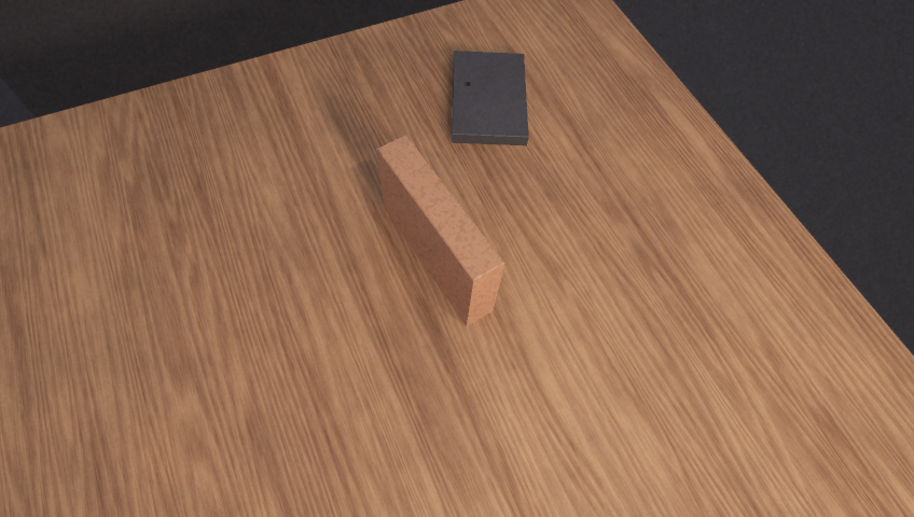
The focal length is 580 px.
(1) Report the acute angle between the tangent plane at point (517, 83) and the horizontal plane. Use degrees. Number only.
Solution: 0
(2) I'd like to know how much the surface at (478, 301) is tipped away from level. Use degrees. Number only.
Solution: 90
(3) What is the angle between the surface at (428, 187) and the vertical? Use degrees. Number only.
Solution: 90
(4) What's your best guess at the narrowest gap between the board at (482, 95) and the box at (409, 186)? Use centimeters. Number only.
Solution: 5.9
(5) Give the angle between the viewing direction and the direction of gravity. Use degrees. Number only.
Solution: 28
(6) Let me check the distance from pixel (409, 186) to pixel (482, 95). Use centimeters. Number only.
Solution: 15.1
